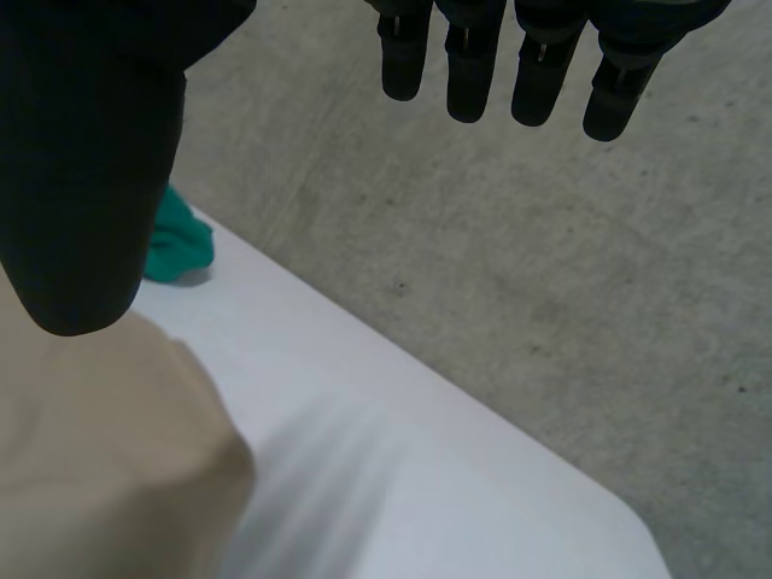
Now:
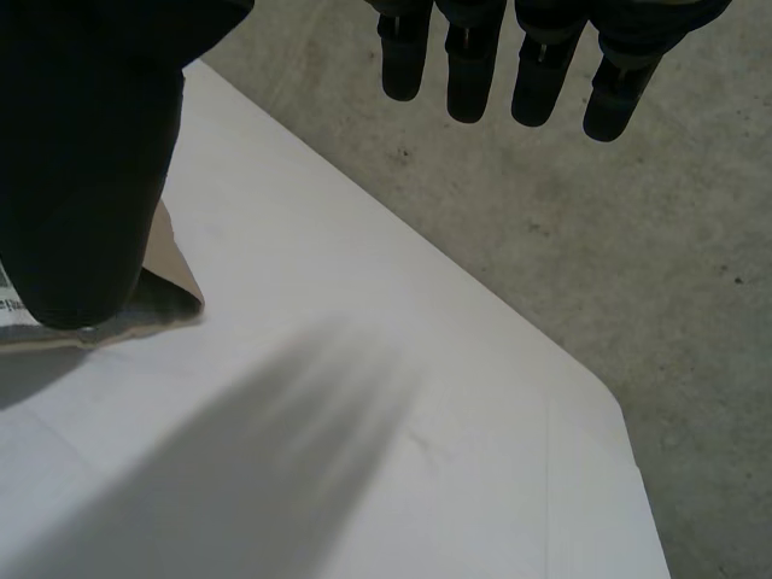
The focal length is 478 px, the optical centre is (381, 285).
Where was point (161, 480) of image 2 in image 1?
out of view
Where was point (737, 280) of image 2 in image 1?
[741, 389]
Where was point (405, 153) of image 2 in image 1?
[401, 285]
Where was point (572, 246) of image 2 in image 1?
[575, 366]
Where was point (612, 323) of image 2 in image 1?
[625, 440]
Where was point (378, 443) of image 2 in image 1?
out of view
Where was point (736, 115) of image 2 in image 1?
[710, 237]
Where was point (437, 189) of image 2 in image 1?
[435, 318]
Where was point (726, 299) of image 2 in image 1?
[734, 409]
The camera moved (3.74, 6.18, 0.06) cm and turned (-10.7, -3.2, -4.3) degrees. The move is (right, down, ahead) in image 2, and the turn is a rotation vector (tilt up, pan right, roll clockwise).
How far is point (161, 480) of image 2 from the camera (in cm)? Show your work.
In image 1: out of view, so can't triangulate
Depth ≈ 20.3 cm
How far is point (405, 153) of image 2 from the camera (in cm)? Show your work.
In image 1: (401, 285)
Lens distortion: small
Corrected for the turn = (401, 285) rotated by (10.7, 3.2, 4.3) degrees = (432, 197)
Disparity in y = 197 - 153 = 44 px
Pixels from centre = 197 - 285 = -88 px
Depth = (focal length · move down - pixels from centre · move ahead) / disparity = (478 · 6.18 - (-88) · 0.06) / 44 = (2954.04 - (-5.28)) / 44 = 2959.32 / 44 = 67.3 cm
